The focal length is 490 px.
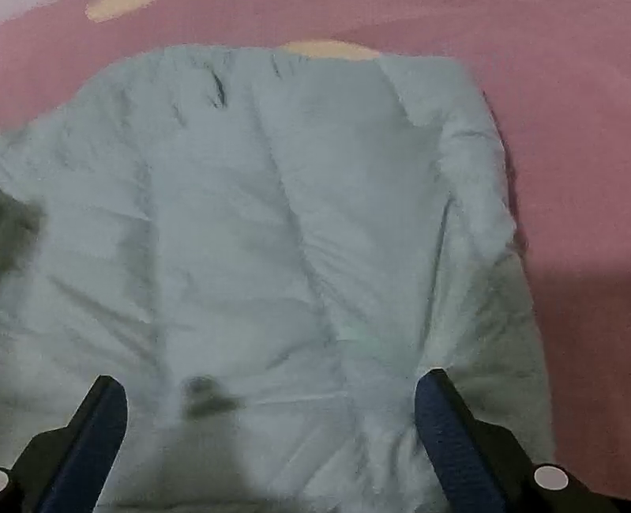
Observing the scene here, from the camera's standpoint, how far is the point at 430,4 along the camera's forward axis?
0.284 m

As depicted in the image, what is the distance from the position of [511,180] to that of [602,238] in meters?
0.043

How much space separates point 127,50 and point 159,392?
283 millimetres

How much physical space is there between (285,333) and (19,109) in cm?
29.5

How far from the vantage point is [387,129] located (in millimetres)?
186

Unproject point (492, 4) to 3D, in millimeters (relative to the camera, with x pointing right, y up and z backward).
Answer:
(121, 166, -277)

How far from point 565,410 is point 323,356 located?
2.85 inches

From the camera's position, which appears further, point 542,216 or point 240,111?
point 240,111

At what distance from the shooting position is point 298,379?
0.128m

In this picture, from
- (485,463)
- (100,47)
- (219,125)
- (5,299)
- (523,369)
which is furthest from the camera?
(100,47)

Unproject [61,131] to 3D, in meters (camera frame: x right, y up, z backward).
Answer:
(-0.137, 0.069, -0.233)

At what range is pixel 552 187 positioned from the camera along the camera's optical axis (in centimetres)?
17.3

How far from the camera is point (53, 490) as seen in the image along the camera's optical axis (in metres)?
0.065

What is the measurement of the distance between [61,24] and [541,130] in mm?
454

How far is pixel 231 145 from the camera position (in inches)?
7.78

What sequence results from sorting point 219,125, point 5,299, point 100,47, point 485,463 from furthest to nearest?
point 100,47 → point 219,125 → point 5,299 → point 485,463

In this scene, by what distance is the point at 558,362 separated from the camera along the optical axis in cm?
13.1

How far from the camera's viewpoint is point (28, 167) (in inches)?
8.55

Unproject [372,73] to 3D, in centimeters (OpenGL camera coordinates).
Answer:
(2.8, 8.5, -21.3)

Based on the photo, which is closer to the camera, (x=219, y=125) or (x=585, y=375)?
(x=585, y=375)

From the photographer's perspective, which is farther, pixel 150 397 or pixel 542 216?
pixel 542 216

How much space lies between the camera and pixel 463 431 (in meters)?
0.086

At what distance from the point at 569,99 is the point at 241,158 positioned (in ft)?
0.524
